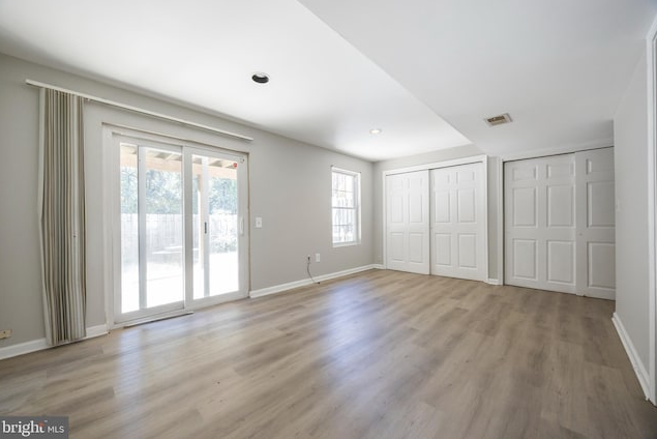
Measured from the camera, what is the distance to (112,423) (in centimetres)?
147

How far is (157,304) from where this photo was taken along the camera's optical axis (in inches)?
122

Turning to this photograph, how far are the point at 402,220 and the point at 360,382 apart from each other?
4361 mm

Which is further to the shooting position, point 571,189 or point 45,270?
point 571,189

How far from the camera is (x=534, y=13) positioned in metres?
1.50

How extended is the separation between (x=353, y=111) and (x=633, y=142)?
256 centimetres

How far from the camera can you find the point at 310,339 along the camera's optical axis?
2524 millimetres

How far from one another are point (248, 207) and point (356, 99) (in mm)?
2123

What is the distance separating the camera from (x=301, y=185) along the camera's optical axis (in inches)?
183

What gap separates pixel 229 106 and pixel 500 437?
12.4ft

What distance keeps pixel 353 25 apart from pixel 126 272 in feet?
10.6

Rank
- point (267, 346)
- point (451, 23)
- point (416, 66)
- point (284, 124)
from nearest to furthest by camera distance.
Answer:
point (451, 23) → point (416, 66) → point (267, 346) → point (284, 124)

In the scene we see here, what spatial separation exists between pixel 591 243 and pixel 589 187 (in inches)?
32.0

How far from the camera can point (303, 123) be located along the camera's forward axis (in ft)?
12.3

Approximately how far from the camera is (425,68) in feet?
6.69

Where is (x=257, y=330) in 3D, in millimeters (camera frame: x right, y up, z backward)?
(-744, -1155, -2723)

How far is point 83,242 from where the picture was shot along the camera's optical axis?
2.53 meters

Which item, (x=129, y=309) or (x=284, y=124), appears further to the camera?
(x=284, y=124)

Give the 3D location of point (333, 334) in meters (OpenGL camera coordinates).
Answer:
(0.05, -1.15, -2.61)

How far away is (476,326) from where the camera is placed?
2.77 meters

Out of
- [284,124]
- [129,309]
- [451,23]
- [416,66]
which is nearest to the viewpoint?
[451,23]

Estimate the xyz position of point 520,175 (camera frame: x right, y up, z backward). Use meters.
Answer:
(3.24, 0.74, -4.43)

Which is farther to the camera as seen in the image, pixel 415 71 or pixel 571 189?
pixel 571 189
